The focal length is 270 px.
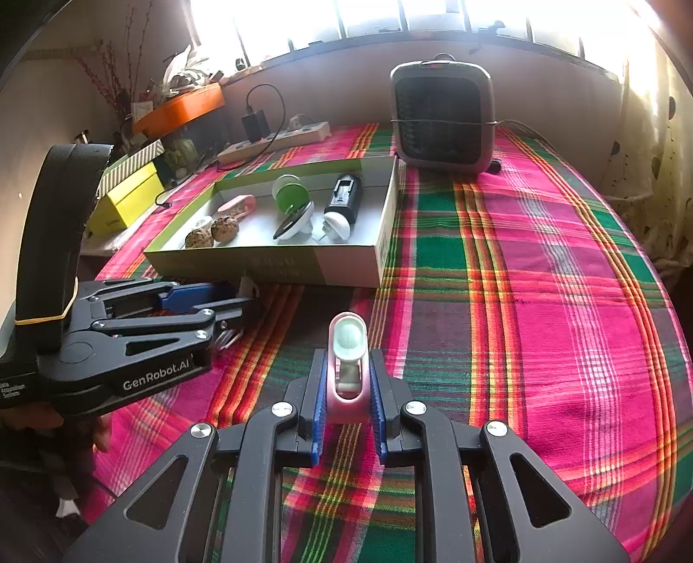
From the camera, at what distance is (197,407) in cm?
13.7

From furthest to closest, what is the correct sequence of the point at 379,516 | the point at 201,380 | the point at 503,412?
1. the point at 201,380
2. the point at 503,412
3. the point at 379,516

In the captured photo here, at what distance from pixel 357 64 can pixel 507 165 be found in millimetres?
413

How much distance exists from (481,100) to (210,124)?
0.68 metres

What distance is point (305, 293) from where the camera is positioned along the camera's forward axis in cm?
18.5

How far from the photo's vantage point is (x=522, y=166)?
0.27m

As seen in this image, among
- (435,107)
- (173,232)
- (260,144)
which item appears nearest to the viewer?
(435,107)

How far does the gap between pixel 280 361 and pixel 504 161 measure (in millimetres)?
361

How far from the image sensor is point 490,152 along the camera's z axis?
22.8 centimetres

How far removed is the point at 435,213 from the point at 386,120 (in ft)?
1.41

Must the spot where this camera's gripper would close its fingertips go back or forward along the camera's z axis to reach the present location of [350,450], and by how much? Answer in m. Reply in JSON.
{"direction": "back", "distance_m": 0.020}

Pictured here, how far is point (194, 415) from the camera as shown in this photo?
0.13 metres

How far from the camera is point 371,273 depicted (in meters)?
0.16

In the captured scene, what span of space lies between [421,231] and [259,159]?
40.4 centimetres

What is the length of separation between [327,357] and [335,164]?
0.713 feet

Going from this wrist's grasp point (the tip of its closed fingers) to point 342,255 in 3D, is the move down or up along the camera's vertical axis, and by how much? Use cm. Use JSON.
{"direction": "up", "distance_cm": 5.7}

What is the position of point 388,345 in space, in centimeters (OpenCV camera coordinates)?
(2.5, 3.1, 14.5)

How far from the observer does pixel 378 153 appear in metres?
0.35

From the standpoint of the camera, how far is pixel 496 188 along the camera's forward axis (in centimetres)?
23.5

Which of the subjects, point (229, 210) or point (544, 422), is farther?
point (229, 210)

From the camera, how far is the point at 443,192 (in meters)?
0.24

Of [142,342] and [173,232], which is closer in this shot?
[142,342]

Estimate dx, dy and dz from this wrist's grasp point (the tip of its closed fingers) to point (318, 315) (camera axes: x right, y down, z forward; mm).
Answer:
(-17, -21, 41)

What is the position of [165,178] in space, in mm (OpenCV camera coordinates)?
(-489, -306, 561)

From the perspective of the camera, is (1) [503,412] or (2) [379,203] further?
(2) [379,203]

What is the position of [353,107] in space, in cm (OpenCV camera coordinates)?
(2.2, -42.4, 51.1)

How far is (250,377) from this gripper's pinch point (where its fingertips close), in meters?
0.06
